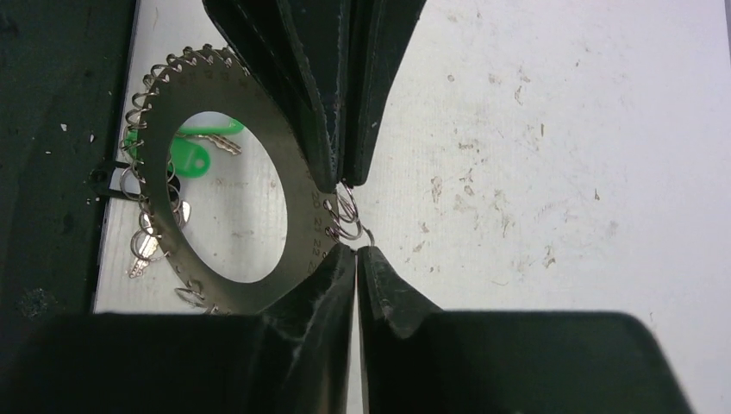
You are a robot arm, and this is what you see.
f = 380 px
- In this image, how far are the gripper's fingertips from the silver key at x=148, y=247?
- Around 14.7 cm.
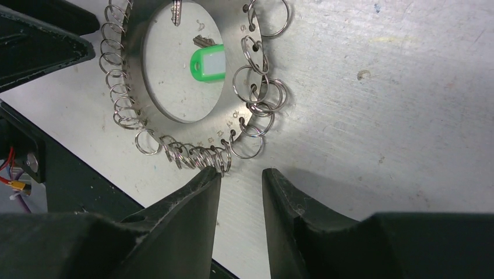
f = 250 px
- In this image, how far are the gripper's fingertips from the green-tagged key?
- Around 7.7 cm.
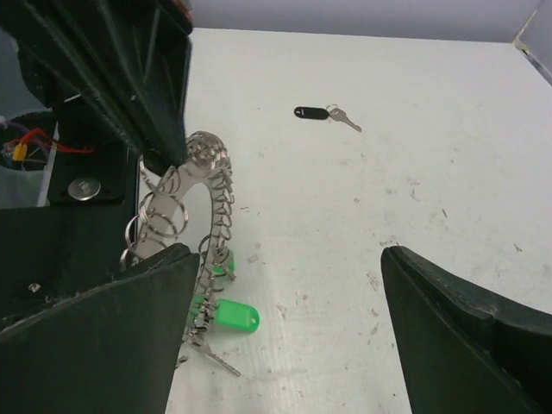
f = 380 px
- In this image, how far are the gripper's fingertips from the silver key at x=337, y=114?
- Around 41.0 cm.
